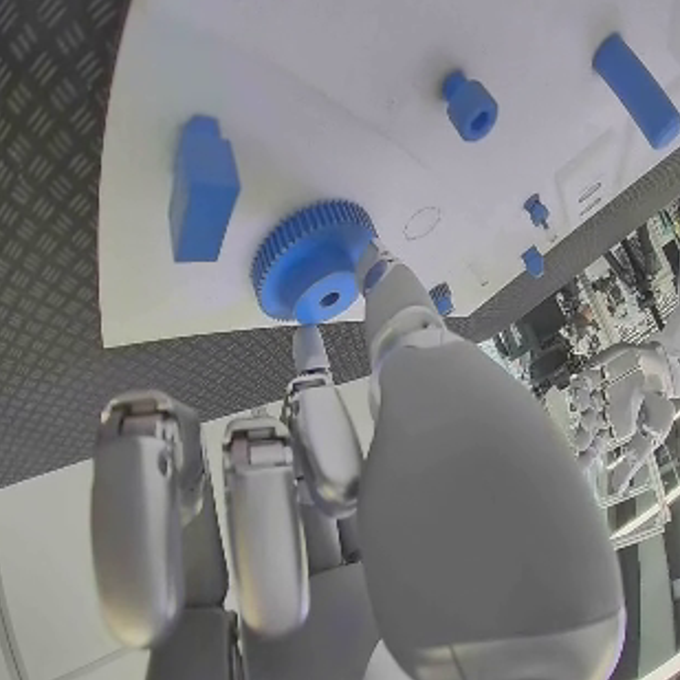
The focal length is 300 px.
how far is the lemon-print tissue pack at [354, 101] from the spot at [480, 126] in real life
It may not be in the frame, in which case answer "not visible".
not visible
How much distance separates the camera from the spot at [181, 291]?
Looks like 4.7 inches.
